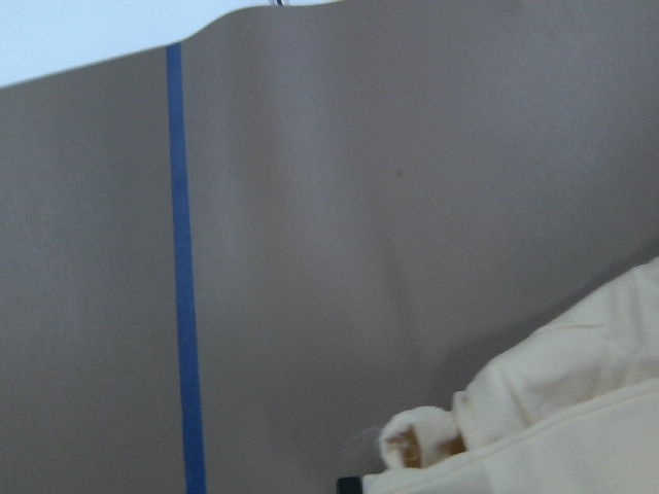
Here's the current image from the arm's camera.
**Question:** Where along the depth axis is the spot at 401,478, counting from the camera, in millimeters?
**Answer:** 179 mm

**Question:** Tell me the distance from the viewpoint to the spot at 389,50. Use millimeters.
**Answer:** 272 mm

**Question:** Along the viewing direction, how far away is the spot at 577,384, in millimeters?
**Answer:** 188 mm

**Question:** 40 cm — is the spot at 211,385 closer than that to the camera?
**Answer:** Yep

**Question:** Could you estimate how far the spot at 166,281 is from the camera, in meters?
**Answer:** 0.256 m

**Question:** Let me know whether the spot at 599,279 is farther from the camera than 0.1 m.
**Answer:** Yep

